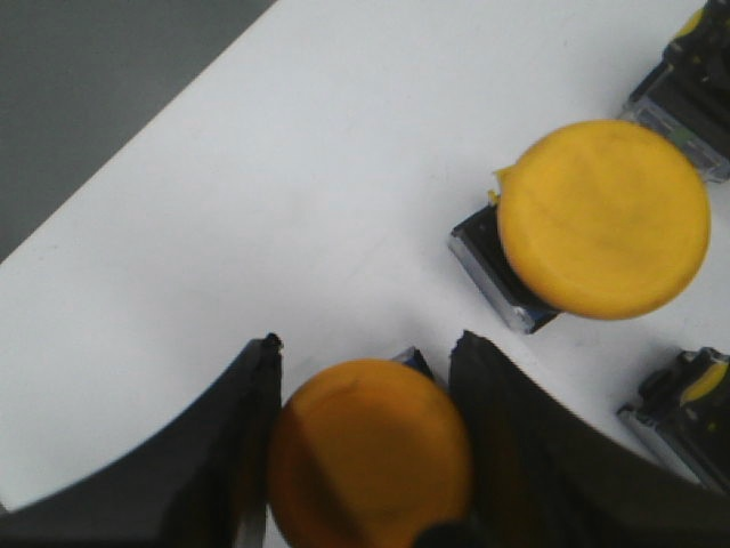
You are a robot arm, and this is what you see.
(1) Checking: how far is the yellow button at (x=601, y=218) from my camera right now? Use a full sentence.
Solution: Along the camera's viewing axis, the yellow button at (x=601, y=218) is 10.2 cm out.
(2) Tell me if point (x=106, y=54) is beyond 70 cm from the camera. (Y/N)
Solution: Y
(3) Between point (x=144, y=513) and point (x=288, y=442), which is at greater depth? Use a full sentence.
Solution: Between point (x=144, y=513) and point (x=288, y=442), the object deeper in the scene is point (x=288, y=442).
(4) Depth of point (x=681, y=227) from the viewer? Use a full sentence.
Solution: The photo places point (x=681, y=227) at a depth of 10.2 cm.
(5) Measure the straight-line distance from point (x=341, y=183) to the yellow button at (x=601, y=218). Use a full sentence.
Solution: The straight-line distance between point (x=341, y=183) and the yellow button at (x=601, y=218) is 9.6 cm.
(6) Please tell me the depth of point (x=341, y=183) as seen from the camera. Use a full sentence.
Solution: The estimated depth of point (x=341, y=183) from the camera is 18.2 cm.
